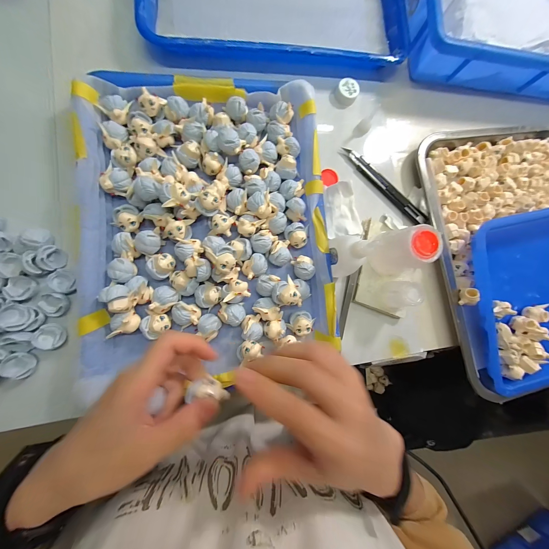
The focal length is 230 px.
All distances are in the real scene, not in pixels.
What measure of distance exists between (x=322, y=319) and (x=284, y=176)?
172 mm

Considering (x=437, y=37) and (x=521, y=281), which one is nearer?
(x=437, y=37)

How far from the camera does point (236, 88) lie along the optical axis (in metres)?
0.264

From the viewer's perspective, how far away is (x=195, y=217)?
9.99 inches

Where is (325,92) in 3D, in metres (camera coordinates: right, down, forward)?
(0.069, -0.245, 0.315)

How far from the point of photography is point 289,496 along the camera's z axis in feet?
0.619

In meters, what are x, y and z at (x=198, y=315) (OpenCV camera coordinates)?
(-0.079, 0.042, 0.244)

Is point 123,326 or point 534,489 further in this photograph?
point 534,489

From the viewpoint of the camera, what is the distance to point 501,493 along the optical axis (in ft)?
3.572

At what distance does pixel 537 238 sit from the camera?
0.307m

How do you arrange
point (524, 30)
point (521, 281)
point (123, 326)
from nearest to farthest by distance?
1. point (123, 326)
2. point (521, 281)
3. point (524, 30)

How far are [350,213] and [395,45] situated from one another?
243 millimetres

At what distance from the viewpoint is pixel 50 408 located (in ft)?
0.738

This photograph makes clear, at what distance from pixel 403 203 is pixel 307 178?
136mm

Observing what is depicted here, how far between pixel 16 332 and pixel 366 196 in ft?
1.327

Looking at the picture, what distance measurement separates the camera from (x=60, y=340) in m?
0.229

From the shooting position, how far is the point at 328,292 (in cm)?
25.6

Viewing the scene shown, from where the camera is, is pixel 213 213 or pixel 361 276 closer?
pixel 213 213

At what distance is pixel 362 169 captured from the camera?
12.03 inches

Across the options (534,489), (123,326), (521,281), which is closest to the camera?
(123,326)

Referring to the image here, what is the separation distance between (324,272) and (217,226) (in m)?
0.126

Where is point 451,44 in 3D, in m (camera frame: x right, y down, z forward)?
(0.211, -0.274, 0.279)

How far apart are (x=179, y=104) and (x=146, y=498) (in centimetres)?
35.5
